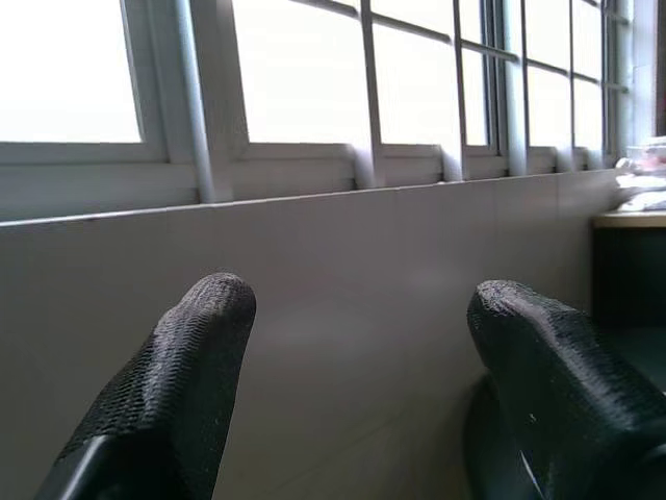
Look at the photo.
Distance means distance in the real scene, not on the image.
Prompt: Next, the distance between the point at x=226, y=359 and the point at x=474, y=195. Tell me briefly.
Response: About 461 mm.

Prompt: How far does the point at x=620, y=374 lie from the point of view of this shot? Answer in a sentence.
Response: That's 61 mm.

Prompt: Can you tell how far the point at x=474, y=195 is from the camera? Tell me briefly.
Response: Somewhere near 497 mm.

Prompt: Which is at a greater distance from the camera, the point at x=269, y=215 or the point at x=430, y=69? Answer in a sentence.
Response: My answer is the point at x=430, y=69.

